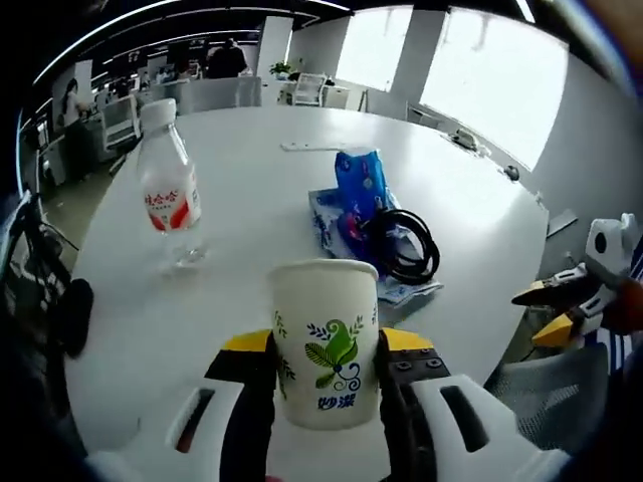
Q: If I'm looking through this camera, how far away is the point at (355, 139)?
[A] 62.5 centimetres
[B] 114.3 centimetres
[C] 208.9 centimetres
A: A
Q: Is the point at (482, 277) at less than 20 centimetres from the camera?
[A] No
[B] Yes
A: A
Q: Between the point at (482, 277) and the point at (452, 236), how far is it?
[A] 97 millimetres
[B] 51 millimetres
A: A
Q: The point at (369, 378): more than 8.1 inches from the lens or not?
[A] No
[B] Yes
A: A
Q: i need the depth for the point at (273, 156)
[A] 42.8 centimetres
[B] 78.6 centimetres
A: A
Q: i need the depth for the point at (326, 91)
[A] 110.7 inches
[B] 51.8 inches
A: A
